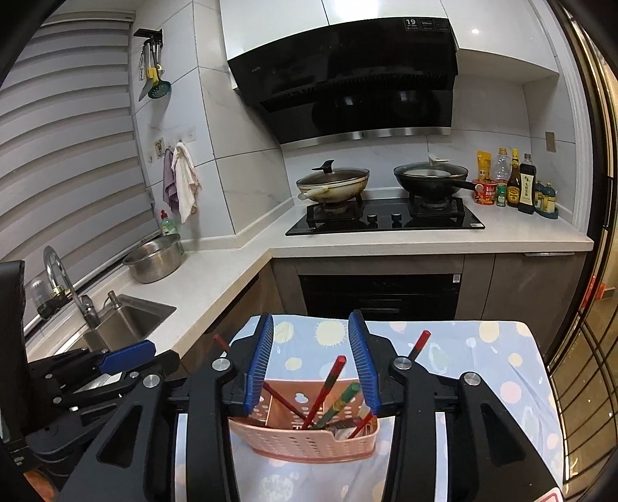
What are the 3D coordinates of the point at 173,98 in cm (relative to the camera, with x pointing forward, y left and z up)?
(67.9, 55.1, 64.7)

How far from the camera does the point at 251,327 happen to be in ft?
1.810

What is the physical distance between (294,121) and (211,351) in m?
1.046

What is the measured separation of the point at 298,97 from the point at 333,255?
0.703 metres

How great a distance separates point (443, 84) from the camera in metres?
0.672

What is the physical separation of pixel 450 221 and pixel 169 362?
0.904 meters

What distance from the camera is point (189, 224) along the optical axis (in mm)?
940

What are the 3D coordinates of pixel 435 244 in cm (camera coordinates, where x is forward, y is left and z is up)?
(66.2, -38.0, 4.7)

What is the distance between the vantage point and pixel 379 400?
0.209ft

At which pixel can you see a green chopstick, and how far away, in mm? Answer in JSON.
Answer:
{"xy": [340, 402], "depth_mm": 163}

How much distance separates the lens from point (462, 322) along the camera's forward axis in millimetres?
407

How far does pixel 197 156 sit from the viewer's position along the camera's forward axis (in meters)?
0.775

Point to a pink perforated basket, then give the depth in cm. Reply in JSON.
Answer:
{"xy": [305, 440], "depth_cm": 20.3}

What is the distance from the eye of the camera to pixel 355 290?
2.778 feet

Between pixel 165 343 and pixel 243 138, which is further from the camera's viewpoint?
pixel 243 138

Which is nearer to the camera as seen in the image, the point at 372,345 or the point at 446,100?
the point at 372,345

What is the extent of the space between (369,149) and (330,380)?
3.868 ft

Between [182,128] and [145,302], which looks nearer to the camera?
[145,302]

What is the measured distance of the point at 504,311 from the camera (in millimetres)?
680
